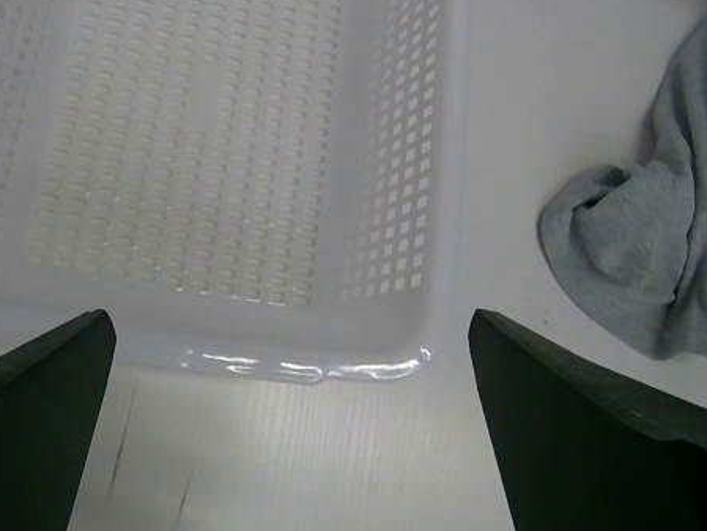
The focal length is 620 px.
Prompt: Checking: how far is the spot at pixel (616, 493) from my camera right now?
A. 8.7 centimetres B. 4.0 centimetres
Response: A.

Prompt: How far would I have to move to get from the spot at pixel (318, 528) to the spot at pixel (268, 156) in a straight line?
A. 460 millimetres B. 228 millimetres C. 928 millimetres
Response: B.

